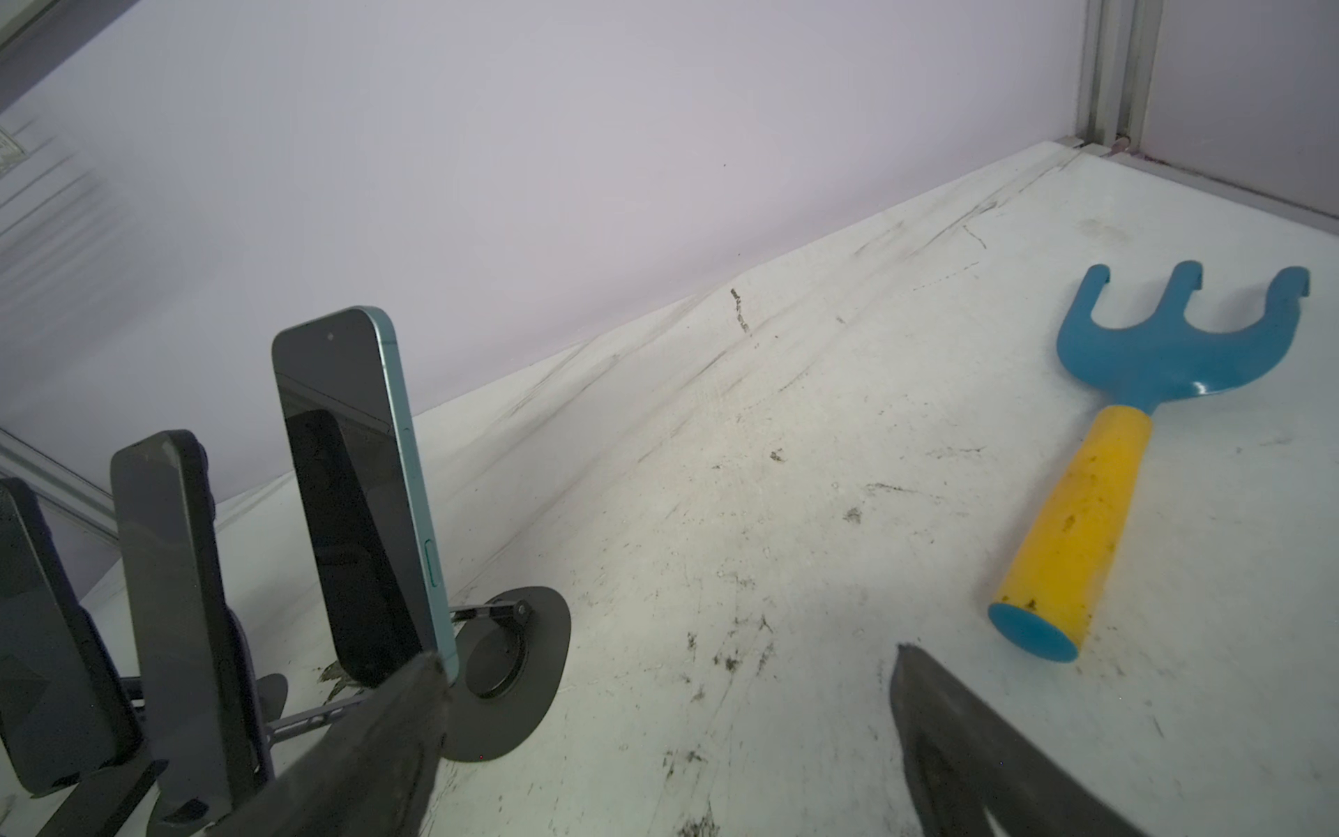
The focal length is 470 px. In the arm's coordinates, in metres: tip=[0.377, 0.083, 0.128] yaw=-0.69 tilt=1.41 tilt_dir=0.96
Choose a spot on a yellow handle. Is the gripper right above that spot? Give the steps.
Yellow handle: at (1048, 594)
Where the gripper would land: below the picture
Error right in the picture ≈ 0.099 m
Error up in the picture ≈ 0.044 m
Picture right, in the arm's axes = (cos(yaw), sin(yaw)) = (cos(-0.69), sin(-0.69)) = (0.771, -0.637)
Picture up, in the arm's axes = (-sin(yaw), cos(yaw)) = (0.637, 0.771)
Move = error right × picture right + error up × picture up = 0.099 × (0.771, -0.637) + 0.044 × (0.637, 0.771) = (0.104, -0.029) m
Target = tip + move = (0.377, 0.083) + (0.104, -0.029) = (0.481, 0.054) m
Length of the move = √(0.104² + (-0.029)²) = 0.108 m
Lined up (within 0.02 m)? 0.108 ≥ 0.02, so no
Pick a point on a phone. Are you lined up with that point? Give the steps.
Phone: at (337, 356)
Where the gripper would land: below the picture
Error right in the picture ≈ -0.116 m
Error up in the picture ≈ 0.111 m
Picture right, in the arm's axes = (cos(yaw), sin(yaw)) = (cos(-0.69), sin(-0.69)) = (0.771, -0.637)
Picture up, in the arm's axes = (-sin(yaw), cos(yaw)) = (0.637, 0.771)
Move = error right × picture right + error up × picture up = -0.116 × (0.771, -0.637) + 0.111 × (0.637, 0.771) = (-0.019, 0.159) m
Target = tip + move = (0.377, 0.083) + (-0.019, 0.159) = (0.358, 0.242) m
Length of the move = √((-0.019)² + 0.159²) = 0.160 m
Lined up (within 0.02 m)? 0.160 ≥ 0.02, so no
